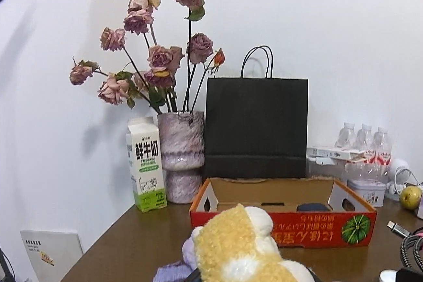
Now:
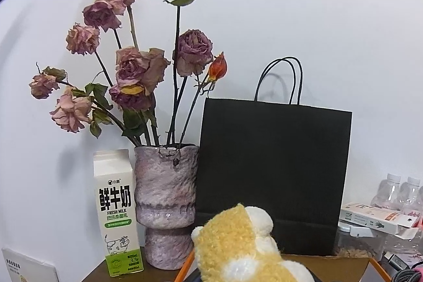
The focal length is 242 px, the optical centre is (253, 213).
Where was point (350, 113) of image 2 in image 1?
[306, 80]
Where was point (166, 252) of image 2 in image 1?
[184, 188]
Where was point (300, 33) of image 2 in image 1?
[270, 26]
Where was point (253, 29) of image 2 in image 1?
[235, 26]
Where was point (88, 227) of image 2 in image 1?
[111, 188]
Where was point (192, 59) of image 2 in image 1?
[200, 53]
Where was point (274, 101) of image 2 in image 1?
[255, 76]
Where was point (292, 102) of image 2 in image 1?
[267, 76]
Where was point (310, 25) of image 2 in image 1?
[278, 19]
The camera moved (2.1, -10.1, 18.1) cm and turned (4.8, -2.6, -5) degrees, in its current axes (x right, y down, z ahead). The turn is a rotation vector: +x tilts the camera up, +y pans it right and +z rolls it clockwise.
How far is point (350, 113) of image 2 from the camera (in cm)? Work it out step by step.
Match in image 1: (306, 80)
Lens distortion: too large to triangulate
Estimated depth ≈ 35.1 cm
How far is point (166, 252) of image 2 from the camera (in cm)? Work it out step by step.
Match in image 1: (184, 188)
Lens distortion: too large to triangulate
Estimated depth ≈ 44.6 cm
